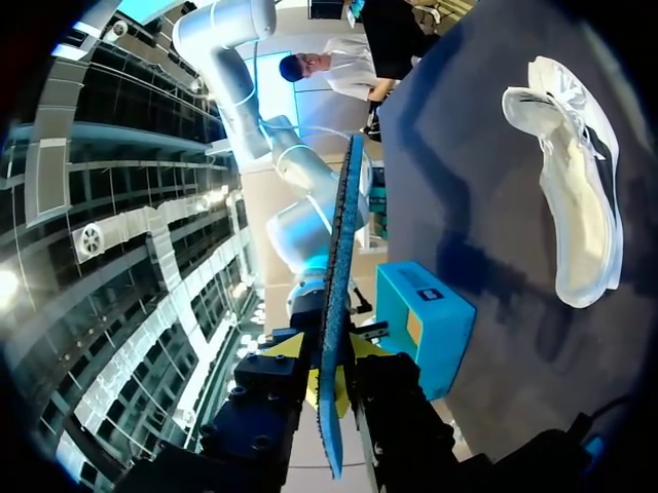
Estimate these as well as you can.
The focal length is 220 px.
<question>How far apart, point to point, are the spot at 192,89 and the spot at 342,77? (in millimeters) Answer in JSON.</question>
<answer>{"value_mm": 5719}</answer>
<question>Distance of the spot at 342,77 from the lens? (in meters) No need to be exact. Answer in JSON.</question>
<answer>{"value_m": 1.07}</answer>
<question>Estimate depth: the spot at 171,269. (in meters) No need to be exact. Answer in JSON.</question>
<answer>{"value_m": 3.78}</answer>
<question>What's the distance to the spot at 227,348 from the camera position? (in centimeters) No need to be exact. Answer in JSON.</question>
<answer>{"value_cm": 552}</answer>
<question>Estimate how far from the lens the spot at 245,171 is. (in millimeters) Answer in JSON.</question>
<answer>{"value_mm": 2111}</answer>
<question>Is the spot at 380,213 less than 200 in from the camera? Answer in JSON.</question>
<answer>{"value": true}</answer>
